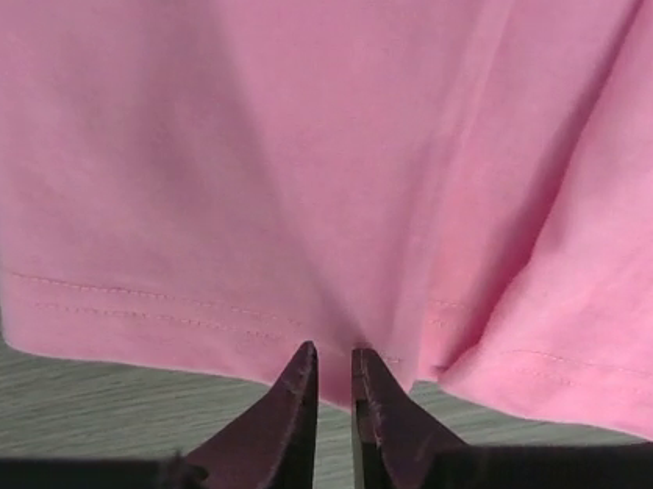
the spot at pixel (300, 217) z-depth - 15.5 cm.
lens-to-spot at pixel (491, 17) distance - 13.1 cm.
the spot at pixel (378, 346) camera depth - 17.3 cm.
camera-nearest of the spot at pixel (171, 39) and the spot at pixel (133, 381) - The spot at pixel (171, 39).
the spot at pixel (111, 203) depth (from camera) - 15.3 cm.
